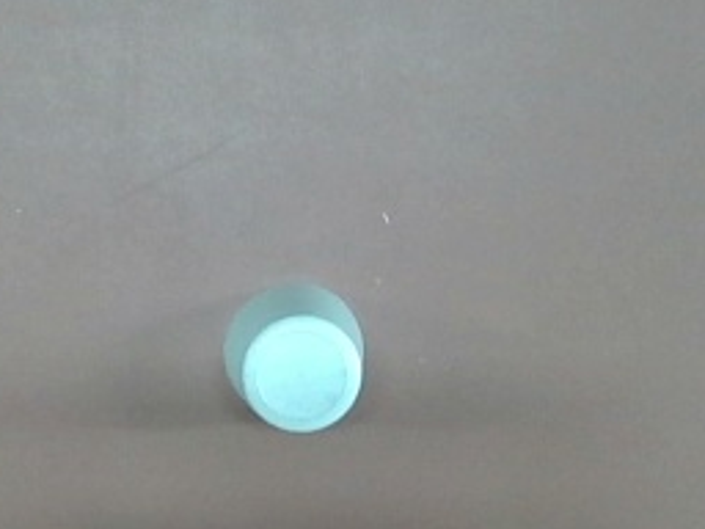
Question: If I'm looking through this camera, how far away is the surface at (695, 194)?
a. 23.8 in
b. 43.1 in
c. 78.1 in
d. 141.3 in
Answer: a

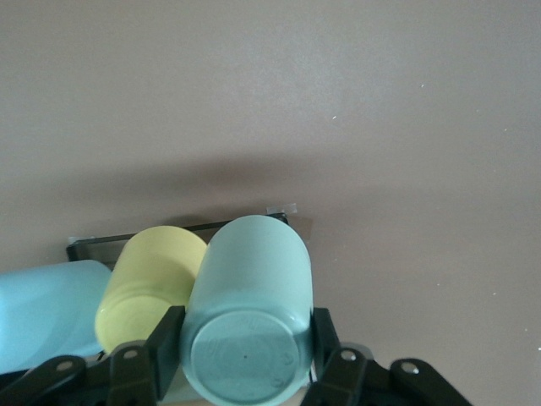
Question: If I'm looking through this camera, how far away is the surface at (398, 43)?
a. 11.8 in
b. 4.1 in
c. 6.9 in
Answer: a

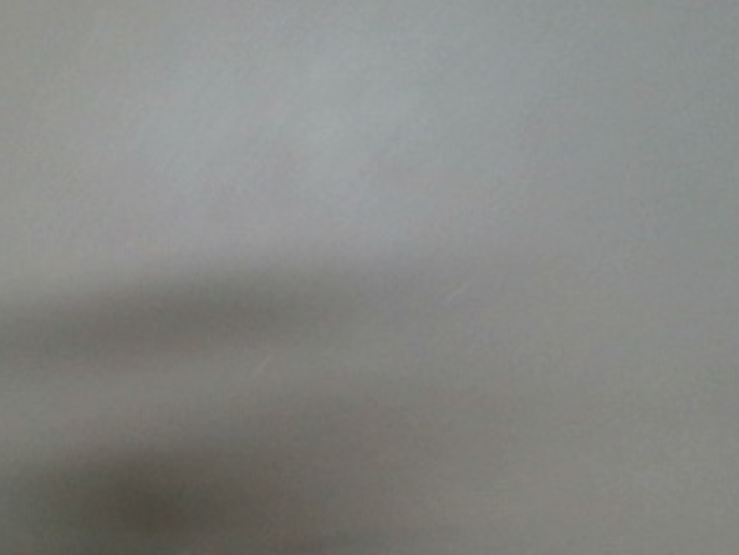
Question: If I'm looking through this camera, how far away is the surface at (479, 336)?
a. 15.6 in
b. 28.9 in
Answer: a

